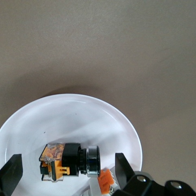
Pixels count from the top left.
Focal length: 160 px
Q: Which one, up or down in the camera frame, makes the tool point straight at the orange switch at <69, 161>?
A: Down.
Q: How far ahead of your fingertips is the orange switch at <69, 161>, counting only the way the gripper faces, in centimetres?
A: ~0.8 cm.
